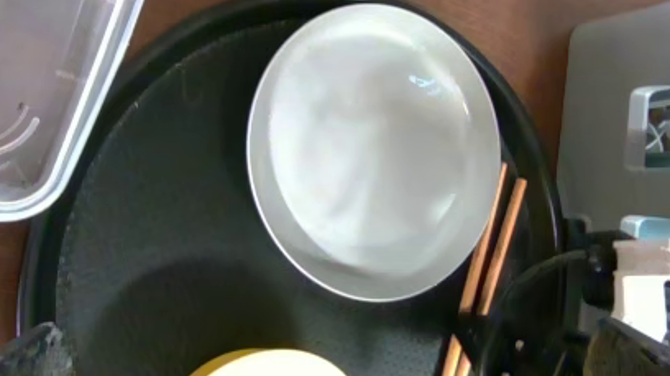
In the plane at right angles to the fingers, the tool must move to align with the round black tray at pixel <238, 27> by 0.056m left and 0.006m up.
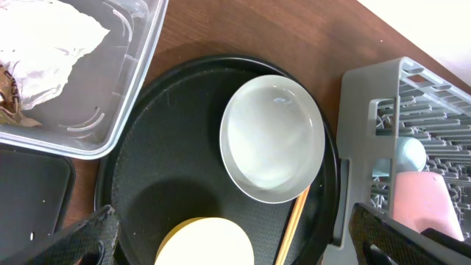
In the plane at right angles to the fingers, the tool must move to align with the white napkin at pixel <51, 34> by 0.174m left and 0.058m up.
